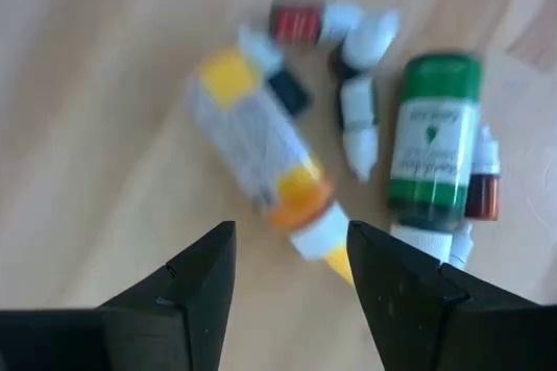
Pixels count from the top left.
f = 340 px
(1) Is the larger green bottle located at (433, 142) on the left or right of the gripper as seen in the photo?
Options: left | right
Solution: right
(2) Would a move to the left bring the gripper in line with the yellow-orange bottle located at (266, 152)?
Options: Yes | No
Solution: Yes
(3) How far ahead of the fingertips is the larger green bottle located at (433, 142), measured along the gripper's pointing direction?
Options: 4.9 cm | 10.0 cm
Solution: 4.9 cm
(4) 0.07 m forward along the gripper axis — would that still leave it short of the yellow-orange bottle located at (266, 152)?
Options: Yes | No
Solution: No
